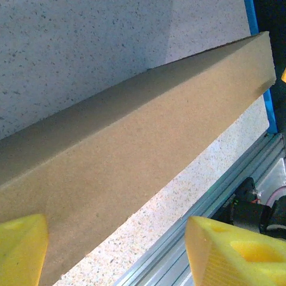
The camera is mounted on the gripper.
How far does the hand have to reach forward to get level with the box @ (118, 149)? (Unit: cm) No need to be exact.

About 4cm.

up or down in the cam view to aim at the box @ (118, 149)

Up.

